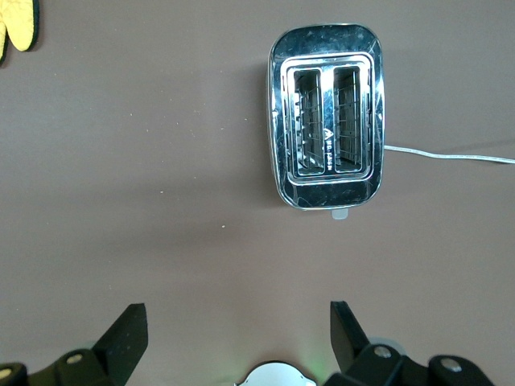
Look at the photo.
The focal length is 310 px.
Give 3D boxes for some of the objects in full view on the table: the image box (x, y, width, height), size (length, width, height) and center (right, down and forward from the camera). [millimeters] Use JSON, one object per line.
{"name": "silver toaster", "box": [267, 24, 118, 194], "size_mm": [264, 153, 183], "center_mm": [95, -102, 508]}

